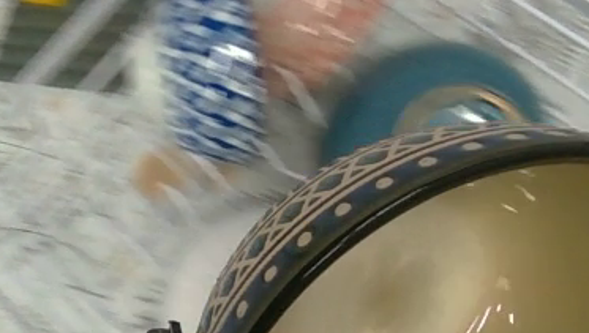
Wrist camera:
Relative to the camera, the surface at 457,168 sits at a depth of 0.11 meters.
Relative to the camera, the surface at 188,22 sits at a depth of 0.36 meters.
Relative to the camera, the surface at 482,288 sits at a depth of 0.16 meters.
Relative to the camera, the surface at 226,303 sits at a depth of 0.11 meters.
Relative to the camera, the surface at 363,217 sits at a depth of 0.10 meters.
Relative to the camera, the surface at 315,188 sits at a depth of 0.12 meters.
